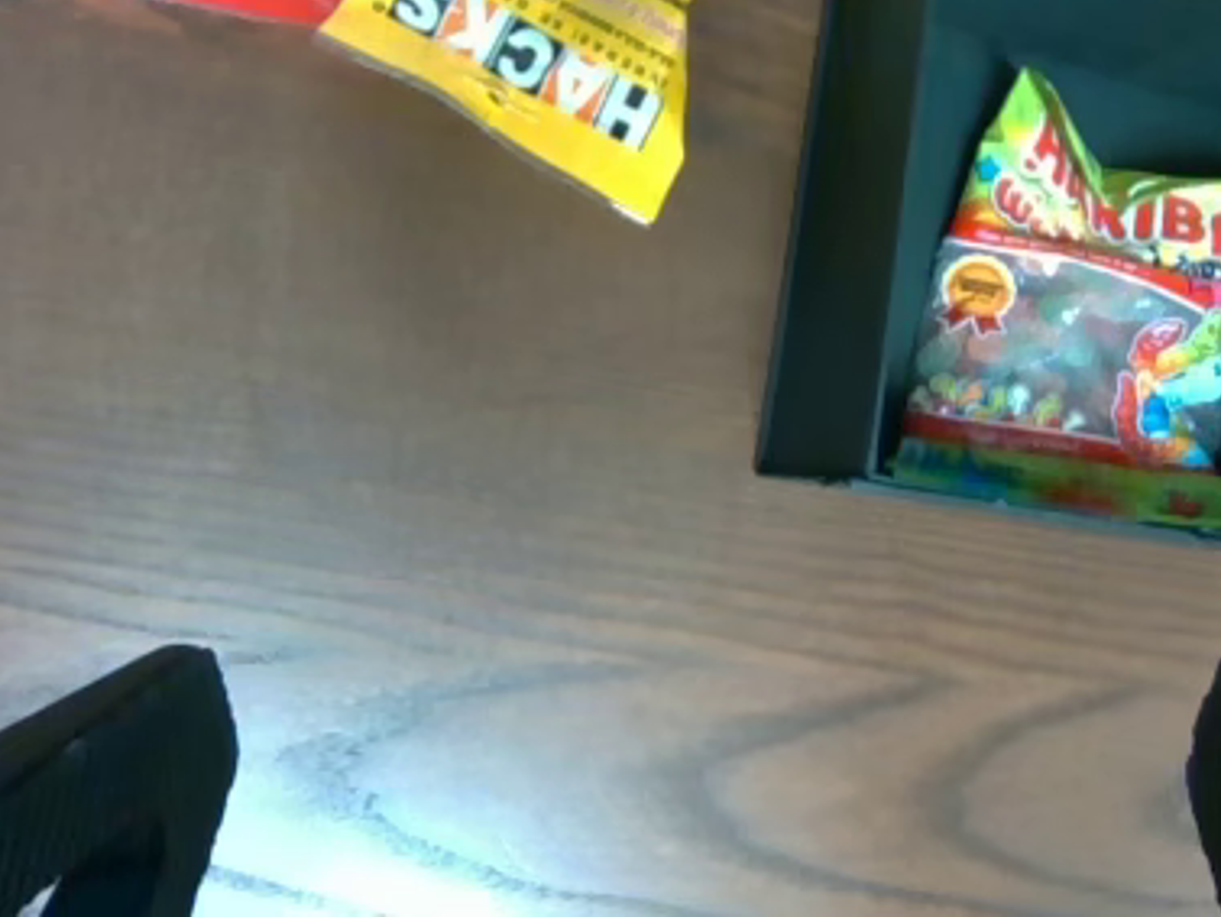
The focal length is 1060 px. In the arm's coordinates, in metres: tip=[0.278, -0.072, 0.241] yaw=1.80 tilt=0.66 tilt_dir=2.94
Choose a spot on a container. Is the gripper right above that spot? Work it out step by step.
Container: at (843, 173)
Spot straight below the gripper: (450, 540)
Gap right in the picture ~ 0.115 m
Gap up in the picture ~ 0.119 m
Picture right, in the arm's axes = (cos(yaw), sin(yaw)) = (cos(1.80), sin(1.80)) = (-0.227, 0.974)
Picture up, in the arm's axes = (-sin(yaw), cos(yaw)) = (-0.974, -0.227)
Move = gap right * picture right + gap up * picture up = 0.115 * (-0.227, 0.974) + 0.119 * (-0.974, -0.227) = (-0.142, 0.085) m
Target = tip + move = (0.278, -0.072) + (-0.142, 0.085) = (0.136, 0.013) m
Distance to move = sqrt((-0.142)**2 + 0.085**2) = 0.165 m
Lined up (within 0.02 m)? 0.165 >= 0.02, so no
